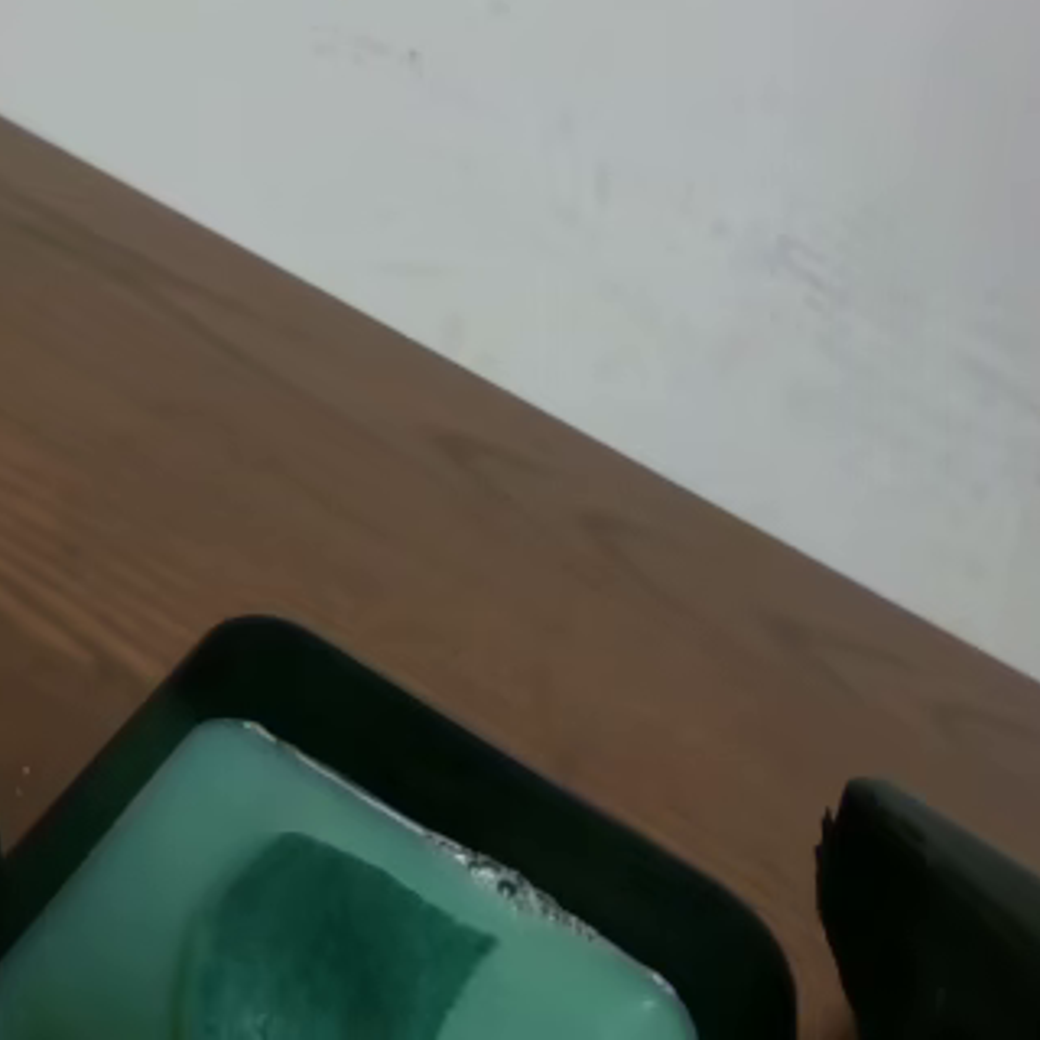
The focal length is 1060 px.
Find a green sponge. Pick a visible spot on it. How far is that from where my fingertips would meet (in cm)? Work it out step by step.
Where the fingertips would meet: pixel (404, 830), depth: about 9.5 cm
Green sponge: pixel (329, 960), depth: about 23.9 cm
Forward = object depth - fingertip depth = 23.9 - 9.5 = 14.4 cm
Right of the fingertips: about -1.8 cm
Down from the fingertips: about 8.1 cm
Total distance = sqrt(forward^2 + right^2 + down^2) = sqrt(14.4^2 + (-1.8)^2 + 8.1^2) = 16.6 cm
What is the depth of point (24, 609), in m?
0.331
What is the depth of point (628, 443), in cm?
62.4
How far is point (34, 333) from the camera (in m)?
0.458
